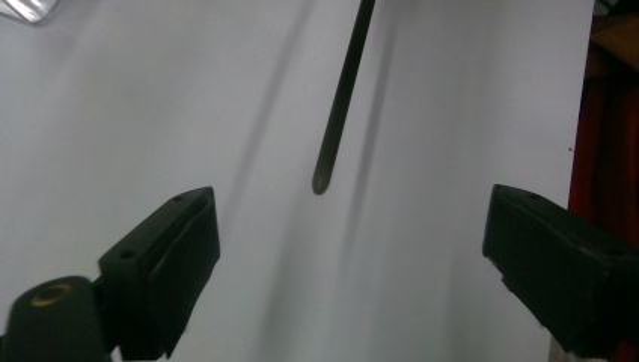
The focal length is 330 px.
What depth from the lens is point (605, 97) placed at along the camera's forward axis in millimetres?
251

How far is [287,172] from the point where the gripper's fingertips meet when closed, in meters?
0.072

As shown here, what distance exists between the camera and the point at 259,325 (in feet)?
0.523

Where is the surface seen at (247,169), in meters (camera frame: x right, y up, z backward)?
(-0.039, 0.006, -0.179)

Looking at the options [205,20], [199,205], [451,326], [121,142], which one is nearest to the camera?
[199,205]

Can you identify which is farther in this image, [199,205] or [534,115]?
[534,115]

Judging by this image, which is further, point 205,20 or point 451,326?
point 205,20

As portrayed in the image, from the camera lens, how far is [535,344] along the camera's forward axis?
15.9 centimetres

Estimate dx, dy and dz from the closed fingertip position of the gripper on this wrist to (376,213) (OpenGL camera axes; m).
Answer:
(0.020, -0.010, -0.061)

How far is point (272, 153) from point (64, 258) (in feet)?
0.388

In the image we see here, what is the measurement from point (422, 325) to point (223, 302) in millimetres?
99

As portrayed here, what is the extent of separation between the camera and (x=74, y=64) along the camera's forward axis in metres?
0.192

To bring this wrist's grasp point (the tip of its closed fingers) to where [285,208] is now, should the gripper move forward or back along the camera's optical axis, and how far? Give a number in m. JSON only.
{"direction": "forward", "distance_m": 0.061}

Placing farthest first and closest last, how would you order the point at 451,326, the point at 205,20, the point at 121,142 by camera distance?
the point at 205,20
the point at 121,142
the point at 451,326

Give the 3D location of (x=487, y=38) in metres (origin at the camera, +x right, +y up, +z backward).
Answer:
(0.105, 0.090, -0.204)

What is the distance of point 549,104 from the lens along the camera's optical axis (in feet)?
0.633

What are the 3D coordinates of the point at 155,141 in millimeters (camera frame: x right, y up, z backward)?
(-92, 23, -182)

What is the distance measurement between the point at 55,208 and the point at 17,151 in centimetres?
4.1

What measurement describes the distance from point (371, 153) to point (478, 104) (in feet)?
0.235

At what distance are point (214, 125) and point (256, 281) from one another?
8.9 cm

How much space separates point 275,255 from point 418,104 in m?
0.118

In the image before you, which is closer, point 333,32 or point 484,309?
point 484,309

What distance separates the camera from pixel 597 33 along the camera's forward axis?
0.240 m

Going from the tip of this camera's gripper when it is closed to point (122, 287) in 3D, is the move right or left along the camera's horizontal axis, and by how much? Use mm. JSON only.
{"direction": "left", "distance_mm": 46}

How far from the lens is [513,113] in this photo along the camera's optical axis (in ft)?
0.626

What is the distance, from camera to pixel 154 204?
17.3 centimetres

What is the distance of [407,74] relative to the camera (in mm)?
196
